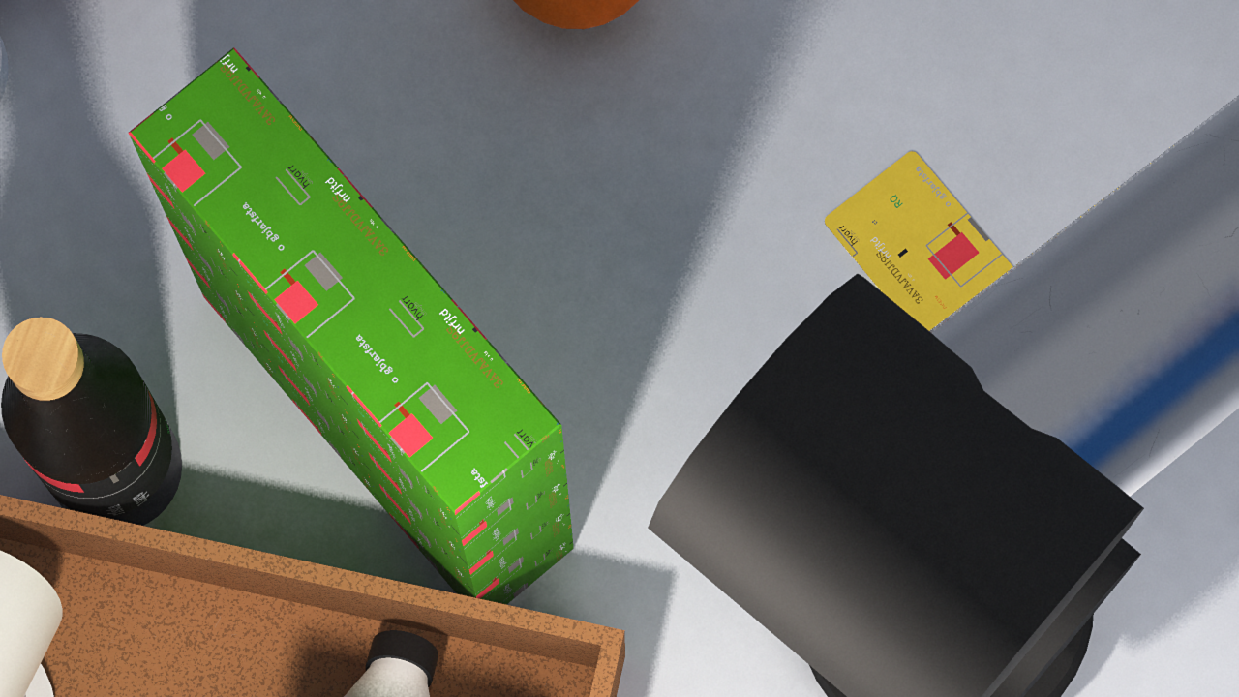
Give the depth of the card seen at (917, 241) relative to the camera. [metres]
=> The card seen at (917, 241) sits 1.81 m from the camera.
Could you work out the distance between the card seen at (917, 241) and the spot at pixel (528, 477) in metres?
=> Going straight from the card seen at (917, 241) to the spot at pixel (528, 477) covers 0.32 m.
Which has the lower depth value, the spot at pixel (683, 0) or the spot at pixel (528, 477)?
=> Depth-wise, of the spot at pixel (683, 0) and the spot at pixel (528, 477), the nearer is the spot at pixel (528, 477).
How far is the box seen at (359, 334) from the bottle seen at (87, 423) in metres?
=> The distance separating the box seen at (359, 334) and the bottle seen at (87, 423) is roughly 0.16 m.
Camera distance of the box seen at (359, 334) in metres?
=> In this image, the depth of the box seen at (359, 334) is roughly 1.52 m.
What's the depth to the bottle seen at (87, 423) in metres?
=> In this image, the depth of the bottle seen at (87, 423) is roughly 1.63 m.
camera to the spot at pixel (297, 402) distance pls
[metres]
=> Relative to the camera, the spot at pixel (297, 402) sits at a depth of 1.78 m.
